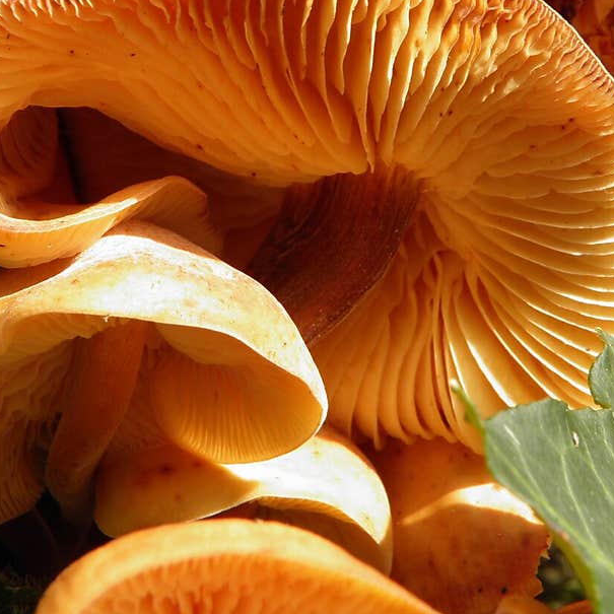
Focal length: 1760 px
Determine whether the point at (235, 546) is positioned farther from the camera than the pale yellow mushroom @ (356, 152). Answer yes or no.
No
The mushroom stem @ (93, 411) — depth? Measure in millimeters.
The mushroom stem @ (93, 411) sits about 150mm away.
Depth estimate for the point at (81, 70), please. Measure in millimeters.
Looks like 144mm.
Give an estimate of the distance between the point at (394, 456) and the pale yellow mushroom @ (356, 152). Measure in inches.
Around 1.3in.
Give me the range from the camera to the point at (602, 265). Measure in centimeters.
About 14.7cm from the camera.
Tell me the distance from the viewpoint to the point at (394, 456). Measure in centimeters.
Its depth is about 16.2cm.
